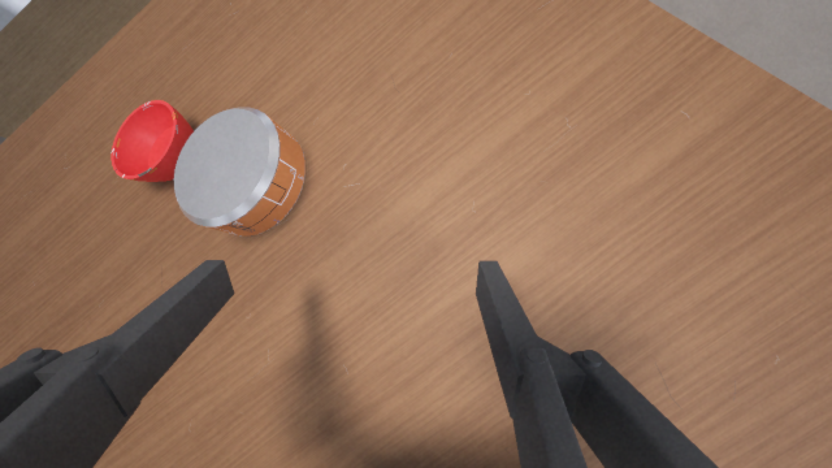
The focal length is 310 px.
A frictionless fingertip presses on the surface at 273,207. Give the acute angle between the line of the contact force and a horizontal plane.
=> roughly 0°
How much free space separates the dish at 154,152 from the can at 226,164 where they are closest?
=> roughly 1 inch
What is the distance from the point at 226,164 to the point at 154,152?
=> roughly 5 inches
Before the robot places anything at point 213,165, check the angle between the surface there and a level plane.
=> roughly 0°
